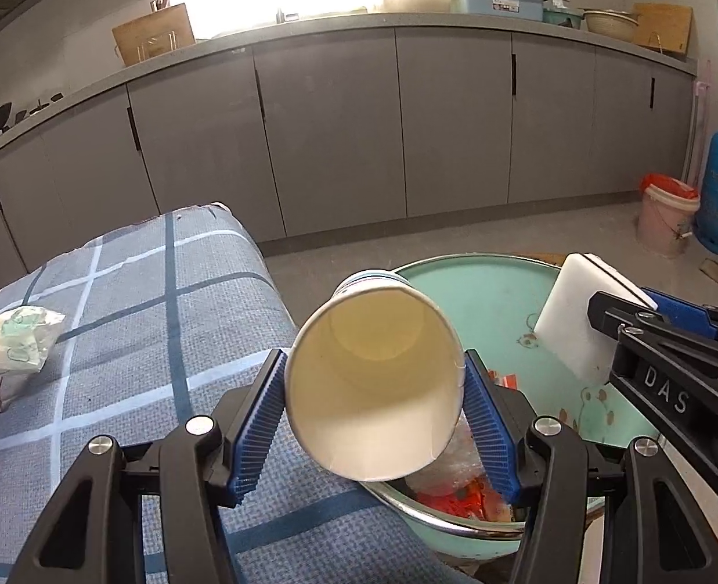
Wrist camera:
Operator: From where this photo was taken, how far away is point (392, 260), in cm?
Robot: 119
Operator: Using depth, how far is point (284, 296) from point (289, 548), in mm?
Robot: 1002
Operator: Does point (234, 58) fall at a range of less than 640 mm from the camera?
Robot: No
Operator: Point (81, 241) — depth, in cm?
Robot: 107
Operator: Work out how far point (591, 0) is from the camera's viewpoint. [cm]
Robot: 116
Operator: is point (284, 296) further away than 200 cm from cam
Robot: No
